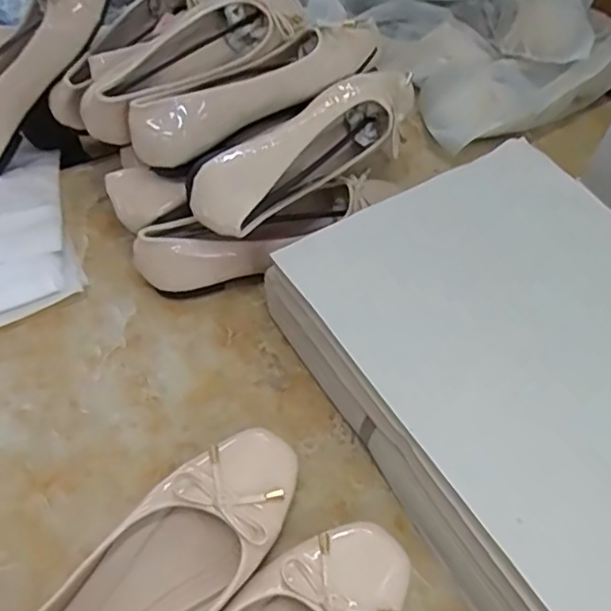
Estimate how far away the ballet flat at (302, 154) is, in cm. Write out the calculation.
Endpoints: (191, 211), (414, 94)
True size ≈ 21.3 cm
Size in the image = √((414 - 191)² + (211 - 94)²) = 252 px
Focal length ≈ 600 px
Distance = focal length · true size / size in the image = 600 · 21.3 / 252 = 50.7 cm
